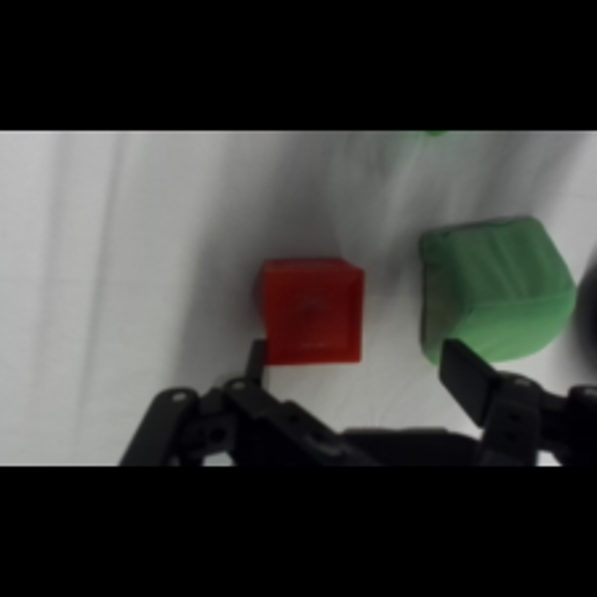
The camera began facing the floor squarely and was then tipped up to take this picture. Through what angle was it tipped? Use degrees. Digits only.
14
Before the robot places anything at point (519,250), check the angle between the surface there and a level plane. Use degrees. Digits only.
42
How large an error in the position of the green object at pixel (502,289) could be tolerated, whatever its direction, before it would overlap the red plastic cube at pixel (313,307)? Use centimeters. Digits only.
6
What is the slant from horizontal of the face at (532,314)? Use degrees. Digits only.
4
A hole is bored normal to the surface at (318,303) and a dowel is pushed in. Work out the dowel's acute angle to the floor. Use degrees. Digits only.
86
